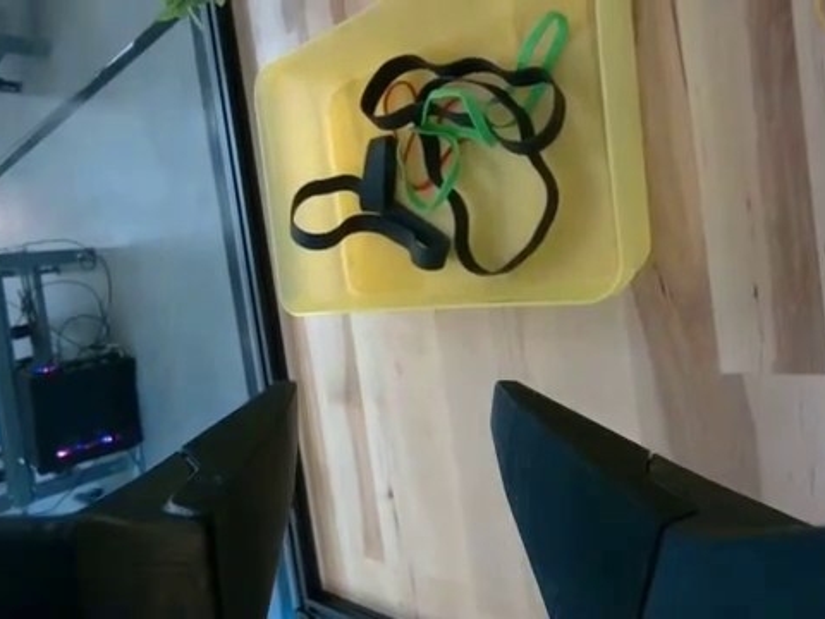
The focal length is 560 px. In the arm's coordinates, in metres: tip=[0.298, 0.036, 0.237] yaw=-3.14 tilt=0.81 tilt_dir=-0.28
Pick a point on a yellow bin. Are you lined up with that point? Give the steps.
Yellow bin: at (354, 277)
Where the gripper would land if lowered vertically: (724, 301)
Offset right in the image ≈ -0.261 m
Offset up in the image ≈ -0.001 m
Image right, in the arm's axes = (cos(yaw), sin(yaw)) = (cos(-3.14), sin(-3.14)) = (-1.000, -0.002)
Image up, in the arm's axes = (-sin(yaw), cos(yaw)) = (0.002, -1.000)
Move = offset right × image right + offset up × image up = -0.261 × (-1.000, -0.002) + (-0.001) × (0.002, -1.000) = (0.261, 0.002) m
New position = tip + move = (0.298, 0.036) + (0.261, 0.002) = (0.559, 0.038) m
Length of the move = √(0.261² + 0.002²) = 0.261 m
Lined up (within 0.02 m)? 0.261 ≥ 0.02, so no
